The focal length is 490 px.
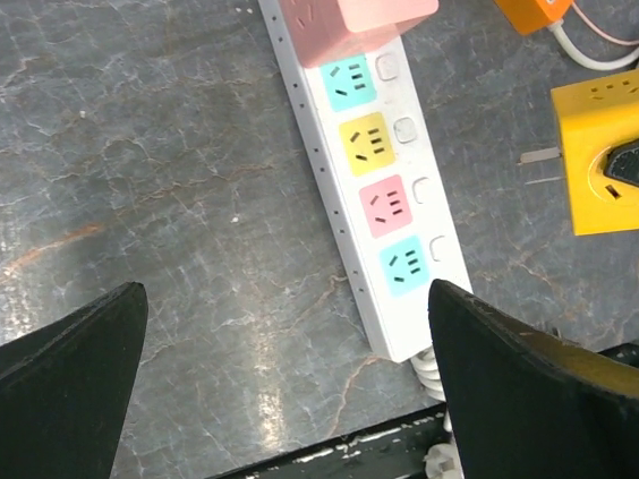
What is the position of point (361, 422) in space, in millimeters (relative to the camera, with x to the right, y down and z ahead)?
(30, 131, 354)

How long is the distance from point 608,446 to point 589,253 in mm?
432

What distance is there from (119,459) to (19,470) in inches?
9.30

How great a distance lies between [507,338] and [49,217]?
0.814ft

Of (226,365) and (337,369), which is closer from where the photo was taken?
(226,365)

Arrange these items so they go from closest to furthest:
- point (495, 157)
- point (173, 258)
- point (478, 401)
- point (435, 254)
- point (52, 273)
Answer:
point (478, 401)
point (52, 273)
point (173, 258)
point (435, 254)
point (495, 157)

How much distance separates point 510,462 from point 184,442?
0.249 m

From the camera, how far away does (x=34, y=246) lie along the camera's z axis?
0.848 ft

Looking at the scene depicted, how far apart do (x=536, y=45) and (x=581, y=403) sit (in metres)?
0.410

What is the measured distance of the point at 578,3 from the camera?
43.2cm

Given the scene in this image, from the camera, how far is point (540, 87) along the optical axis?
41.6cm

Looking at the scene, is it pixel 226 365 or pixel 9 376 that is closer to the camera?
pixel 9 376

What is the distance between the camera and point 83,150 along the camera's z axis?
0.267 m

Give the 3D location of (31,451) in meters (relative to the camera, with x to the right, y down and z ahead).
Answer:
(-0.049, 0.036, 0.080)

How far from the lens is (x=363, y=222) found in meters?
0.312

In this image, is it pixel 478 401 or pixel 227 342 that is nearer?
pixel 478 401

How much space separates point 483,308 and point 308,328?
0.222 m

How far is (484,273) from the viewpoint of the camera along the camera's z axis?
398 millimetres

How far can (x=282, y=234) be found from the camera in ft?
1.055

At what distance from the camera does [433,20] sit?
366 millimetres

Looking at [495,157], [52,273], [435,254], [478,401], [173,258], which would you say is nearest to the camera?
[478,401]

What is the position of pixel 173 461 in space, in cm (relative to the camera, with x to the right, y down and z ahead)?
(-9.0, 13.7, 29.7)

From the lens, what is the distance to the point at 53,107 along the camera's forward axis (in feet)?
0.850
